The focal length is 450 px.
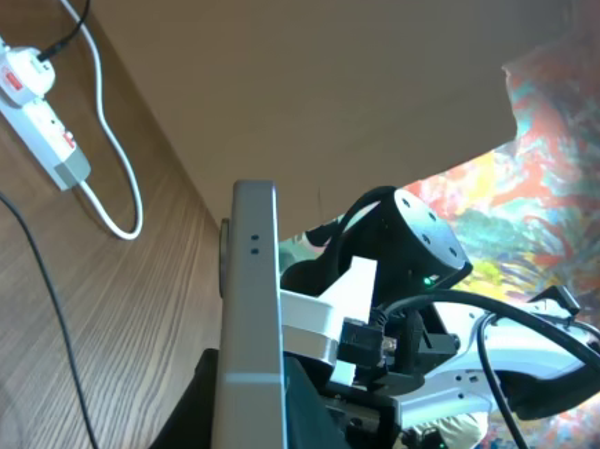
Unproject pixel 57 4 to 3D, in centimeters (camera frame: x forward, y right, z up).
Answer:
(64.4, -37.2, 33.8)

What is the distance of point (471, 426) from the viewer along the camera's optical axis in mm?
1707

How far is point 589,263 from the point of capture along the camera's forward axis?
2.861m

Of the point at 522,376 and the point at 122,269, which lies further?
the point at 122,269

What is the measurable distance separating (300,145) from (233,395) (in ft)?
2.840

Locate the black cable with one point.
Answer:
(47, 280)

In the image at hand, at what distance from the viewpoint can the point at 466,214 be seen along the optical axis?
262.1 centimetres

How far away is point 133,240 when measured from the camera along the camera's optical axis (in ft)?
1.929

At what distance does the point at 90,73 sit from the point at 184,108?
0.700 ft

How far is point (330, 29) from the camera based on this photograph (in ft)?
2.681

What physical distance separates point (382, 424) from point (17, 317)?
1.001 ft

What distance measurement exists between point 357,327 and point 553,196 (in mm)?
2865

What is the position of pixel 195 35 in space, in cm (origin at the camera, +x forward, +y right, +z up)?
(79.3, -19.1, 34.4)

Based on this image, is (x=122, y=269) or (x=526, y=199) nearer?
(x=122, y=269)

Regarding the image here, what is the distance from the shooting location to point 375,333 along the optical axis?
171 millimetres

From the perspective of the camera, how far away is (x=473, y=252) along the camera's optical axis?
2.732 m

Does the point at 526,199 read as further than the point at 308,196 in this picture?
Yes

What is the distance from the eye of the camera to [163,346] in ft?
1.834
